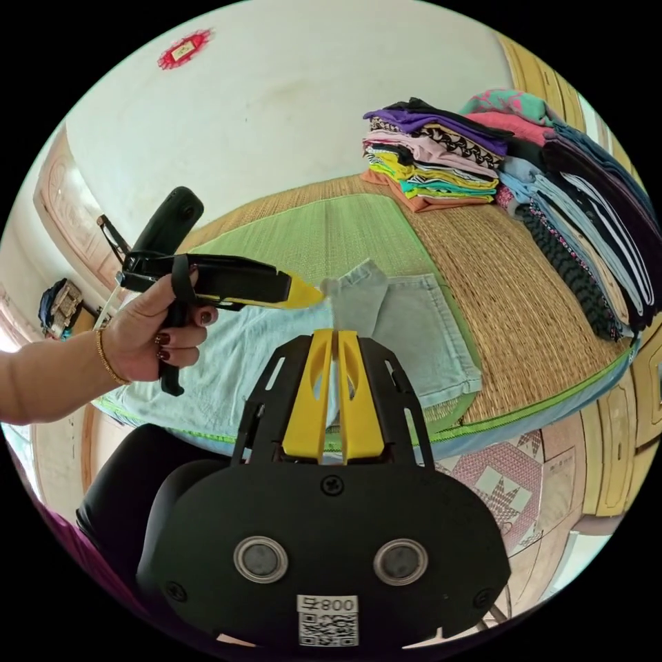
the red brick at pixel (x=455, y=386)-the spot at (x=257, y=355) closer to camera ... Red brick not visible
